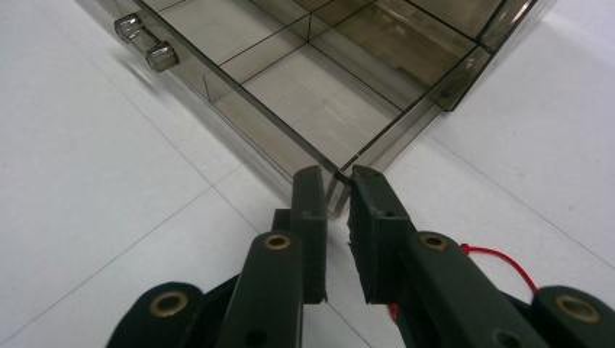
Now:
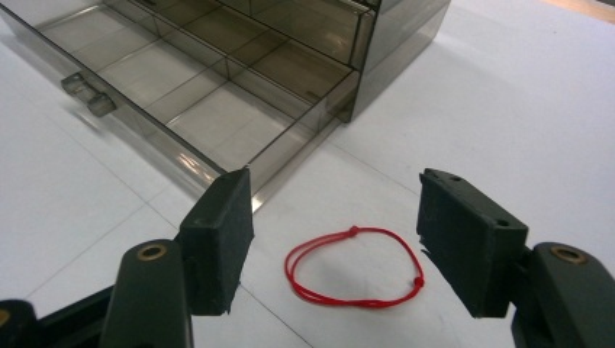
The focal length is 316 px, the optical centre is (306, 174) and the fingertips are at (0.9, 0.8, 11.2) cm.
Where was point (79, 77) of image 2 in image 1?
[136, 19]
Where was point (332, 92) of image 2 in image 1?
[452, 72]
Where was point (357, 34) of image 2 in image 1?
[504, 1]
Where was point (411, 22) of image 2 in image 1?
out of view
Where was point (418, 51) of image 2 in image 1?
[528, 31]
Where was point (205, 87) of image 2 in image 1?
[280, 49]
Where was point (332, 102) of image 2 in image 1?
[443, 84]
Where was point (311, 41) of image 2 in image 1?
[427, 4]
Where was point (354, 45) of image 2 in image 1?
[495, 14]
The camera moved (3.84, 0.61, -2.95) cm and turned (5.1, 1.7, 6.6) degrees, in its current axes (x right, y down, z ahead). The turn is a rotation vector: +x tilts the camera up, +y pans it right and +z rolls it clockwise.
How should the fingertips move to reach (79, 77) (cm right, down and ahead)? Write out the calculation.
Same point in image 1: (136, 19)
Lens distortion: small
With the camera's turn undone = (136, 19) rotated by (-5.1, -1.7, -6.6) degrees = (115, 71)
Parallax in x = 115 - 79 = 36 px
Pixels from centre = 115 - 306 = -191 px
Depth = (focal length * move right - pixels from centre * move ahead) / parallax = (316 * 3.84 - (-191) * (-2.95)) / 36 = (1213.44 - 563.45) / 36 = 649.99 / 36 = 18.1 cm
Right of the camera: about -13.2 cm
Down from the camera: about -5.6 cm
From the fingertips = (right, down, depth) - fingertips = (-13.2, -5.6, 18.1) - (0.9, 0.8, 11.2) = (-14.1, -6.4, 6.9) cm
If I closed now, would that point be between the fingertips? no
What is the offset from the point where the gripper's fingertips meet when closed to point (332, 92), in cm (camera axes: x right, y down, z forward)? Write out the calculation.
Same point in image 1: (452, 72)
Lens distortion: small
With the camera's turn undone = (452, 72) rotated by (-5.1, -1.7, -6.6) degrees = (427, 88)
Parallax in x = 427 - 332 = 95 px
Pixels from centre = 427 - 306 = 121 px
Depth = (focal length * move right - pixels from centre * move ahead) / parallax = (316 * 3.84 - 121 * (-2.95)) / 95 = (1213.44 - (-356.95)) / 95 = 1570.39 / 95 = 16.5 cm
Right of the camera = (x - centre x) * depth / focal length = (332 - 306) * 16.5 / 316 = 1.4 cm
Down from the camera = (y - centre y) * depth / focal length = (92 - 174) * 16.5 / 316 = -4.3 cm
From the fingertips = (right, down, depth) - fingertips = (1.4, -4.3, 16.5) - (0.9, 0.8, 11.2) = (0.5, -5.1, 5.3) cm
If I closed now, would that point be between the fingertips? no
